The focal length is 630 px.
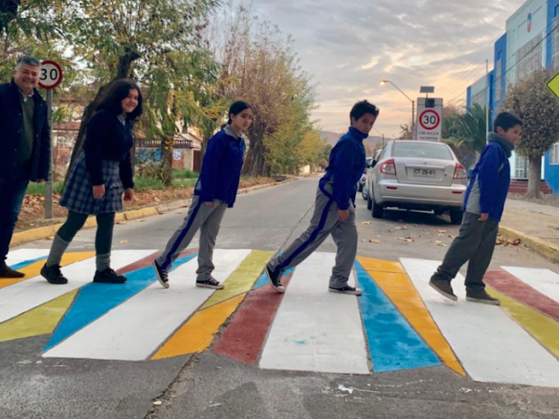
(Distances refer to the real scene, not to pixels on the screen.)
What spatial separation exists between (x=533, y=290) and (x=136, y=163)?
18.8 metres

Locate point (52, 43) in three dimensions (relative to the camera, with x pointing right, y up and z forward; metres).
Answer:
(-5.56, 4.05, 15.40)

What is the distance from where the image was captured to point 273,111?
125 feet

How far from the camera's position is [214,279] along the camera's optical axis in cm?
557

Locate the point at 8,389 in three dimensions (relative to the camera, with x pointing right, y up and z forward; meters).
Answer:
(-1.32, -0.88, 3.08)

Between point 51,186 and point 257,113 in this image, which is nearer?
point 51,186

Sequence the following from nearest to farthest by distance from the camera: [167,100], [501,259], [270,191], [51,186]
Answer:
[501,259] → [51,186] → [167,100] → [270,191]

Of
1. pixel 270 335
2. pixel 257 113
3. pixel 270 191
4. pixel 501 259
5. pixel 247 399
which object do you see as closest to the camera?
pixel 247 399

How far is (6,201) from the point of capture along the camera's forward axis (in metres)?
5.68

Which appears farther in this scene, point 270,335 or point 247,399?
point 270,335

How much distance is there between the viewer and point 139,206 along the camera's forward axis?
14.7m

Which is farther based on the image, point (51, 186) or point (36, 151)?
point (51, 186)

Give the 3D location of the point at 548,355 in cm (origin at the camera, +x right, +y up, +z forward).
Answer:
(167, -91, 386)

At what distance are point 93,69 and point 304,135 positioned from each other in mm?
32482

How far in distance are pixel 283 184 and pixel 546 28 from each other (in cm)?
1755

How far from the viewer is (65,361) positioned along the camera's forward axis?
3484mm

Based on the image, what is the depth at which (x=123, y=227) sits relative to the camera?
36.2ft

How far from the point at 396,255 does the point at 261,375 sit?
5000 mm

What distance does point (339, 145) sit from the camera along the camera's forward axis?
17.3 feet

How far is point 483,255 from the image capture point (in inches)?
210

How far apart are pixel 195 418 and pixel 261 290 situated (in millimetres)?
2718

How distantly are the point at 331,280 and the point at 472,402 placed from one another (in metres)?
2.50

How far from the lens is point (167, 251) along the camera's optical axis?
17.7 feet
